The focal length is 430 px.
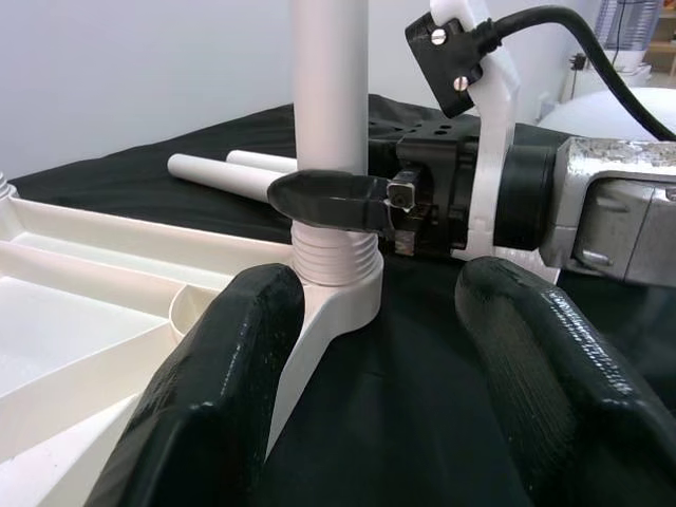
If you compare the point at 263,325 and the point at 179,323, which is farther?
the point at 179,323

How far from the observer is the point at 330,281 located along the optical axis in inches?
8.68

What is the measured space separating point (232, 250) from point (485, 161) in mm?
158

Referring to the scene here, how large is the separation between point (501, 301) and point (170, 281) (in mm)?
194

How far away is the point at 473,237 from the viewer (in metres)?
0.18

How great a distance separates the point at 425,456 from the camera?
0.18m

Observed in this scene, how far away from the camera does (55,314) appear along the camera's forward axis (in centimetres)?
25.5

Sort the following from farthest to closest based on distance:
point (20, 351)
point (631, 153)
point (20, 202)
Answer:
1. point (20, 202)
2. point (20, 351)
3. point (631, 153)

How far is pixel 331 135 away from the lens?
0.20 m

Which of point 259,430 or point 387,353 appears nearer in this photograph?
point 259,430

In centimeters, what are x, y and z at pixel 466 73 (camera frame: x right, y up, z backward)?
(4.7, 6.8, -16.0)

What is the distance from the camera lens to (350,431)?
0.650 ft

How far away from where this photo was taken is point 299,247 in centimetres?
21.9

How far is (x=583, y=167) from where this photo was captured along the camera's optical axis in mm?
157

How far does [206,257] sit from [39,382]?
12.3 cm

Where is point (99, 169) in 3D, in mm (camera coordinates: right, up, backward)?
(-281, 100, -504)
